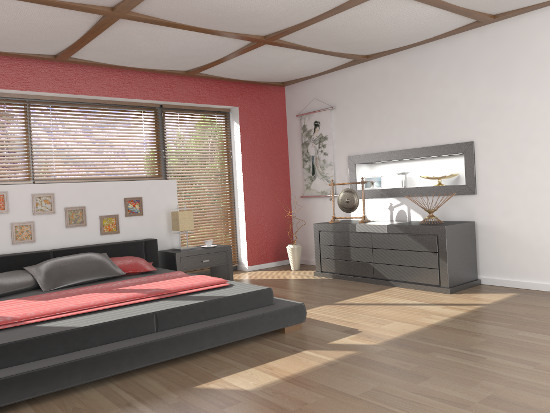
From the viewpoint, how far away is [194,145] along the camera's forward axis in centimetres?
621

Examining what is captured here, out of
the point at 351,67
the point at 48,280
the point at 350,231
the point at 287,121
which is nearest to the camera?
the point at 48,280

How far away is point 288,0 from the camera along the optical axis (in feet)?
11.6

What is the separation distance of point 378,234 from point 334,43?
1904mm

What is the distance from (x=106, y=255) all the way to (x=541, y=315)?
3651mm

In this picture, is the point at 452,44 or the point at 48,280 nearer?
the point at 48,280

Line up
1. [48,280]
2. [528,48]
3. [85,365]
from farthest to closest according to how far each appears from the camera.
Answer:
1. [528,48]
2. [48,280]
3. [85,365]

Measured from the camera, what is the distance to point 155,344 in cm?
290

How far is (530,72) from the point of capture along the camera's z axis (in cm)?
441

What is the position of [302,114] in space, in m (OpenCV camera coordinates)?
(0.37, -1.20, 6.62)

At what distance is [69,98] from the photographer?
5238 millimetres

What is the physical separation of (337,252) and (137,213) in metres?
2.21

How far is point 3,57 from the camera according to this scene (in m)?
4.71

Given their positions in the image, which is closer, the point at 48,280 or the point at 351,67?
the point at 48,280

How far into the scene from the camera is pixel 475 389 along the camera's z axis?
95.6 inches

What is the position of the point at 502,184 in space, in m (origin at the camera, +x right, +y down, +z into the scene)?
(2.09, -0.20, 4.67)

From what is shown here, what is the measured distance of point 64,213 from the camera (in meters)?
4.95

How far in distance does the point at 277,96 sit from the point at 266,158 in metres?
0.89

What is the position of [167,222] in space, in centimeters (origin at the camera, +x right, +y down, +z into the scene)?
(-121, 18, 565)

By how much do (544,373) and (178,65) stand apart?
421cm

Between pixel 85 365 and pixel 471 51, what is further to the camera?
pixel 471 51

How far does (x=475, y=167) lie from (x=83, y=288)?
3668 millimetres

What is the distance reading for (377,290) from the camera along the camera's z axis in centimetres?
484
